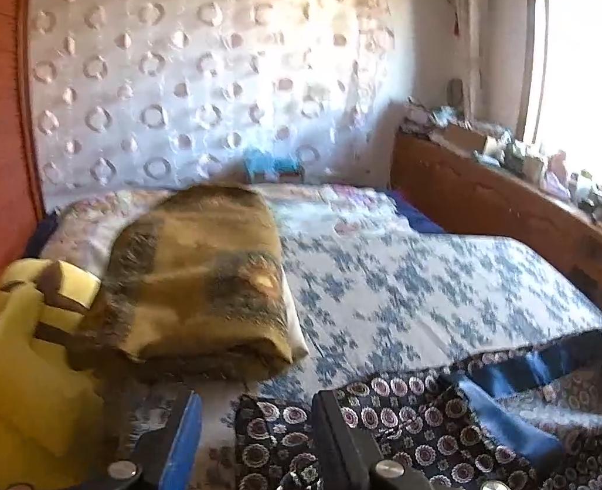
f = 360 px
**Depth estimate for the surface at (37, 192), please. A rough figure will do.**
1.00 m

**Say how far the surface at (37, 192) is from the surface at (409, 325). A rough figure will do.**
1.24 m

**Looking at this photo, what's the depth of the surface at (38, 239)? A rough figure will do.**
0.92 m

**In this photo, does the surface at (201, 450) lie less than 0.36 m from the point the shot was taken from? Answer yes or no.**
yes

